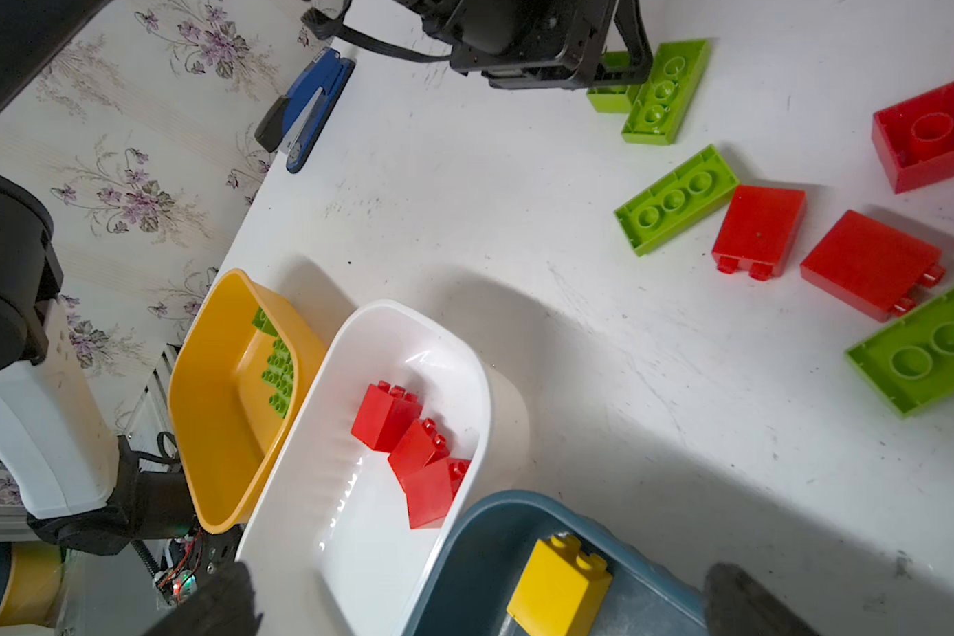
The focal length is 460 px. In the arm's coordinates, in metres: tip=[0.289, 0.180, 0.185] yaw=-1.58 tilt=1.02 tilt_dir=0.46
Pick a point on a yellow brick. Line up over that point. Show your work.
Yellow brick: at (565, 582)
Where the gripper would land: (643, 557)
Offset right in the image ≈ -0.049 m
Offset up in the image ≈ -0.012 m
Image right, in the arm's axes = (cos(yaw), sin(yaw)) = (cos(-1.58), sin(-1.58)) = (-0.009, -1.000)
Image up, in the arm's axes = (-sin(yaw), cos(yaw)) = (1.000, -0.009)
Move = offset right · image right + offset up · image up = -0.049 · (-0.009, -1.000) + (-0.012) · (1.000, -0.009) = (-0.012, 0.049) m
Target = tip + move = (0.289, 0.180) + (-0.012, 0.049) = (0.277, 0.229) m
Distance to move = √((-0.012)² + 0.049²) = 0.050 m
Lined up before moving (within 0.02 m)? 0.050 ≥ 0.02, so no
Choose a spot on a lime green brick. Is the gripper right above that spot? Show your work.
Lime green brick: at (666, 95)
Where the gripper would land: (643, 557)
Offset right in the image ≈ 0.035 m
Offset up in the image ≈ 0.248 m
Image right, in the arm's axes = (cos(yaw), sin(yaw)) = (cos(-1.58), sin(-1.58)) = (-0.009, -1.000)
Image up, in the arm's axes = (-sin(yaw), cos(yaw)) = (1.000, -0.009)
Move = offset right · image right + offset up · image up = 0.035 · (-0.009, -1.000) + 0.248 · (1.000, -0.009) = (0.248, -0.037) m
Target = tip + move = (0.289, 0.180) + (0.248, -0.037) = (0.537, 0.143) m
Distance to move = √(0.248² + (-0.037)²) = 0.251 m
Lined up (within 0.02 m)? 0.251 ≥ 0.02, so no
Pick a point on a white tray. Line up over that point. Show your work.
White tray: at (331, 551)
Where the gripper would land: (643, 557)
Offset right in the image ≈ -0.276 m
Offset up in the image ≈ -0.005 m
Image right, in the arm's axes = (cos(yaw), sin(yaw)) = (cos(-1.58), sin(-1.58)) = (-0.009, -1.000)
Image up, in the arm's axes = (-sin(yaw), cos(yaw)) = (1.000, -0.009)
Move = offset right · image right + offset up · image up = -0.276 · (-0.009, -1.000) + (-0.005) · (1.000, -0.009) = (-0.003, 0.276) m
Target = tip + move = (0.289, 0.180) + (-0.003, 0.276) = (0.286, 0.456) m
Distance to move = √((-0.003)² + 0.276²) = 0.276 m
Lined up before moving (within 0.02 m)? 0.276 ≥ 0.02, so no
